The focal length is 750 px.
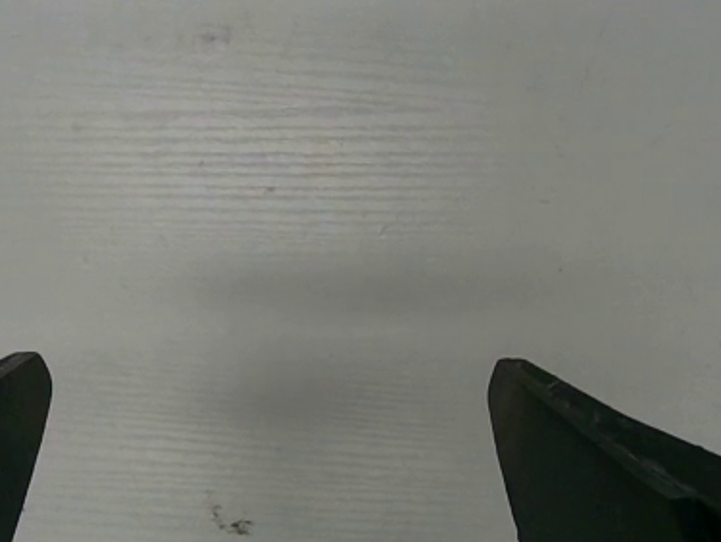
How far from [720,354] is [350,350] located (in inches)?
5.49

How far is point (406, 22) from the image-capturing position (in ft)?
0.918

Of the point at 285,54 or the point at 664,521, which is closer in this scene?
the point at 664,521

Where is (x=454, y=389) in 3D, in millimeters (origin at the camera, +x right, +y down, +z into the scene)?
(35, 45, 287)

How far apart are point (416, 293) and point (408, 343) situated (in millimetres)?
19

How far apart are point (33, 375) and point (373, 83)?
0.179 m

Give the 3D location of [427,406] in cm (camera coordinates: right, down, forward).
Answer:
(2.5, 5.1, 28.7)

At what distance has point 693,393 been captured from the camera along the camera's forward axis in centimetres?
29.4

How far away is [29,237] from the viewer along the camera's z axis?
10.78 inches

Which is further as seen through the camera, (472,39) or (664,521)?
(472,39)

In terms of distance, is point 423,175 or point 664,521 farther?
point 423,175

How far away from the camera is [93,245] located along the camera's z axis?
0.276 meters

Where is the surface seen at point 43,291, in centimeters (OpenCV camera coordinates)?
(-12.0, 0.8, 27.5)

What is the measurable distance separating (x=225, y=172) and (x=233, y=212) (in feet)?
0.050

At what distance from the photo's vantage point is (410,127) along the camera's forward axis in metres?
0.282

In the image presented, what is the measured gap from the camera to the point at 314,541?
28.7 centimetres

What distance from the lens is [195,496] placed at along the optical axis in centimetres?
28.3

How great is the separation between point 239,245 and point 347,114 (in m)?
0.063

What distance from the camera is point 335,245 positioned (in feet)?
0.925

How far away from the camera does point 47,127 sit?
27.3 cm
